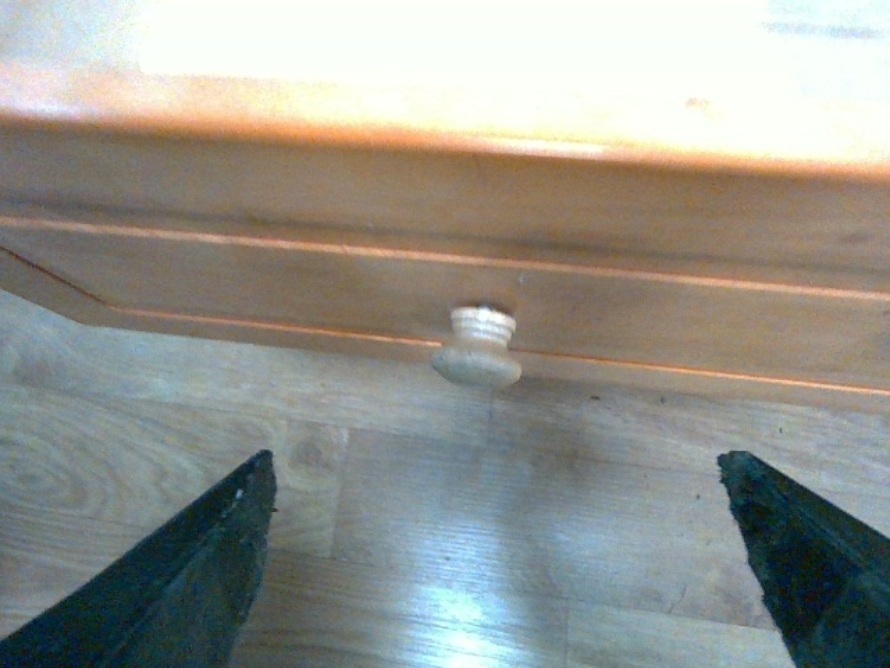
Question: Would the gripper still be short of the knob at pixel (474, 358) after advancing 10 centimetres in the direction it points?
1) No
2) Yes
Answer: 1

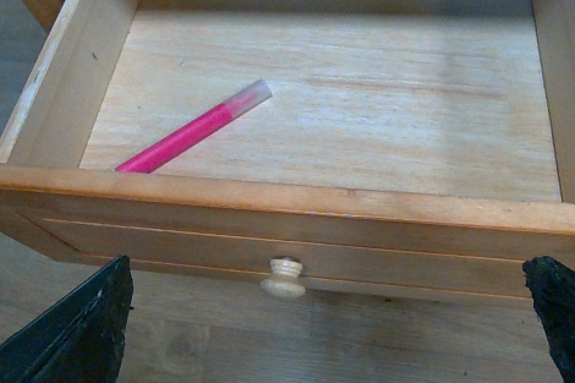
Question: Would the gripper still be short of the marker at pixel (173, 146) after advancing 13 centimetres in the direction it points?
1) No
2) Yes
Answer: 2

